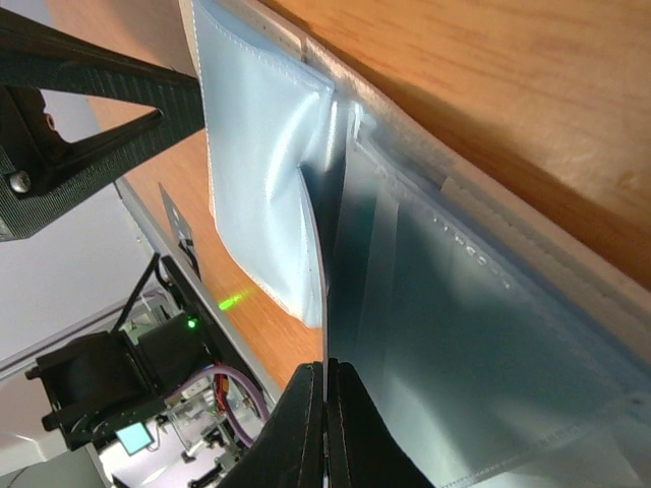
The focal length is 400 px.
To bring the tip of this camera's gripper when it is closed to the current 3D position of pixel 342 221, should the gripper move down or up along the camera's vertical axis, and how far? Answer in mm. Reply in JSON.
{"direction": "up", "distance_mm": 39}

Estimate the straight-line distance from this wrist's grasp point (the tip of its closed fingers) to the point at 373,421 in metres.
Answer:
0.032

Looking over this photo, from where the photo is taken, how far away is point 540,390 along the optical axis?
74 millimetres

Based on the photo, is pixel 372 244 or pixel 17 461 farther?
pixel 17 461

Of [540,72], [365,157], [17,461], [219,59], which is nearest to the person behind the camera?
[540,72]

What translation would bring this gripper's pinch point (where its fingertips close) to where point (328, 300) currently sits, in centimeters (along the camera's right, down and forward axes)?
(0.1, -1.6, 2.7)

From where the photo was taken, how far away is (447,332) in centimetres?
8.9

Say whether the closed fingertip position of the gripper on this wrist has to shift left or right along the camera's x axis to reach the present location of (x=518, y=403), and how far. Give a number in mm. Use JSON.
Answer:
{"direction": "right", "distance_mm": 39}

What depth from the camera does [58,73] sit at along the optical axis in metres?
0.115

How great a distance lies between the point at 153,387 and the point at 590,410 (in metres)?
0.372

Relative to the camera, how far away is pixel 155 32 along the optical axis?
0.159 metres

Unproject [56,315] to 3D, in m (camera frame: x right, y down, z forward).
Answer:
(-0.440, 0.123, 0.655)

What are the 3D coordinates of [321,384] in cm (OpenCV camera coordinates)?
(0.0, 2.9, 8.1)

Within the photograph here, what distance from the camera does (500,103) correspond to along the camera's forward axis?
2.23 inches

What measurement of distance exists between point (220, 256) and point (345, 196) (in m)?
0.172

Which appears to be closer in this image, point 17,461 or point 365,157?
point 365,157

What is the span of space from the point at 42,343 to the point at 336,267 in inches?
28.40

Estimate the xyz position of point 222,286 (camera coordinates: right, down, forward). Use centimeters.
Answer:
(-7.3, 3.3, 29.2)

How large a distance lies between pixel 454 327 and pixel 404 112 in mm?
46

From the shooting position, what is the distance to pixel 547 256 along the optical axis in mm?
60

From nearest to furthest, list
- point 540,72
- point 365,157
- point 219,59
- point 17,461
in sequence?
1. point 540,72
2. point 365,157
3. point 219,59
4. point 17,461

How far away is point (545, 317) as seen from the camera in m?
0.067

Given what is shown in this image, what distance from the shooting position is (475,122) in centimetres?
6.1

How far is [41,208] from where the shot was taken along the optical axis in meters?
0.132

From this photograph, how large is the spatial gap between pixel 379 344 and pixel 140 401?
31.3 cm

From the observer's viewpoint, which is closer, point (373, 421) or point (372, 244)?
point (373, 421)

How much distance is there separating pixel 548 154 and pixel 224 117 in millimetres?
100
